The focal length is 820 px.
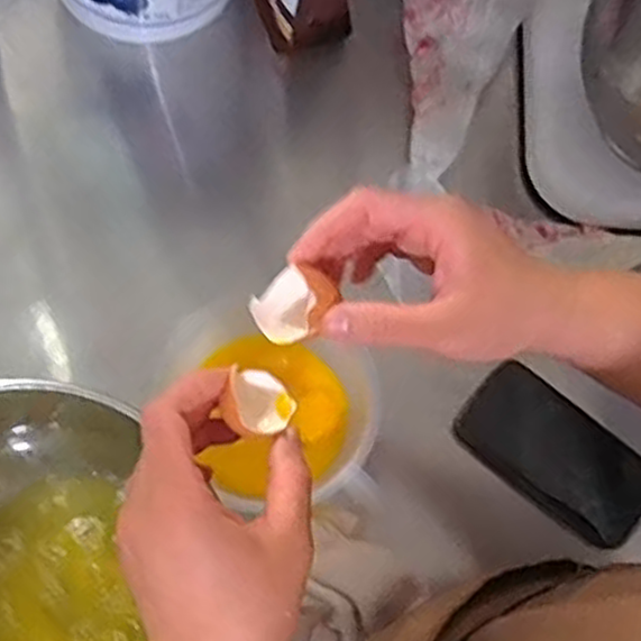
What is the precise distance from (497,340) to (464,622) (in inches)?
7.20

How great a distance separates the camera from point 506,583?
49.8 centimetres

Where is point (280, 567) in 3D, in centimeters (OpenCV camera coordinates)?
(-1.8, 10.6, 34.5)

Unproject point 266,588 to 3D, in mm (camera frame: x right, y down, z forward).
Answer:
(-23, 114, 339)

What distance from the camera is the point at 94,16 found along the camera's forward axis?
746 millimetres

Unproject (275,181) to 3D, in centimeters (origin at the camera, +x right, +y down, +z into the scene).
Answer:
(-5.4, -15.7, 96.1)

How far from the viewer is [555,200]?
73.7 cm

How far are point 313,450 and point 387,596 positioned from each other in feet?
0.40

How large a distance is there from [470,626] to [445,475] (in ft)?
1.12

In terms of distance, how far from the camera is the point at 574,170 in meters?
0.73

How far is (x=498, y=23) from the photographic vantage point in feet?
2.48

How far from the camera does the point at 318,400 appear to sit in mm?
630

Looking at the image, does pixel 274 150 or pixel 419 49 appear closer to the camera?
pixel 419 49

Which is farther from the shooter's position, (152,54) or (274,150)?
(274,150)

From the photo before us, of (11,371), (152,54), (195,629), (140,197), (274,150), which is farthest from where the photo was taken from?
(274,150)

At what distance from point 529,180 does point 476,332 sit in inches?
14.90

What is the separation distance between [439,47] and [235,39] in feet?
0.84

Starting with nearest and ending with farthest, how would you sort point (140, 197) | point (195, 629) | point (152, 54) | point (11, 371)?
point (195, 629) → point (11, 371) → point (140, 197) → point (152, 54)

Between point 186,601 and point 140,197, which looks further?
point 140,197

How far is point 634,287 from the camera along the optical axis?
0.42 meters

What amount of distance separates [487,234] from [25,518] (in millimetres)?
385

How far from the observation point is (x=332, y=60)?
0.81m

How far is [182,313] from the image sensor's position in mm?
672
